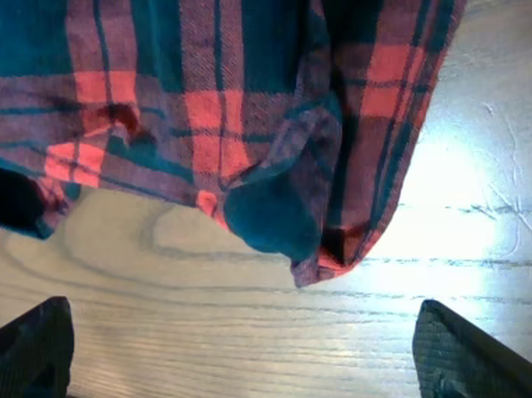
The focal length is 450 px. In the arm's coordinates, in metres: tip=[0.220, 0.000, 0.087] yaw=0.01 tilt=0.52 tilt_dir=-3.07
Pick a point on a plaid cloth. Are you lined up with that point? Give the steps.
Plaid cloth: pixel (186, 62)
Where the gripper would land: (363, 175)
Gap right in the image ~ -0.057 m
Gap up in the image ~ 0.040 m
Image right, in the arm's axes = (cos(yaw), sin(yaw)) = (cos(0.01), sin(0.01)) = (1.000, 0.010)
Image up, in the arm's axes = (-sin(yaw), cos(yaw)) = (-0.010, 1.000)
Move = gap right * image right + gap up * image up = -0.057 * (1.000, 0.010) + 0.040 * (-0.010, 1.000) = (-0.057, 0.039) m
Target = tip + move = (0.220, 0.000) + (-0.057, 0.039) = (0.163, 0.039) m
Length of the move = sqrt((-0.057)**2 + 0.039**2) = 0.069 m
Lined up (within 0.02 m)? 0.069 >= 0.02, so no
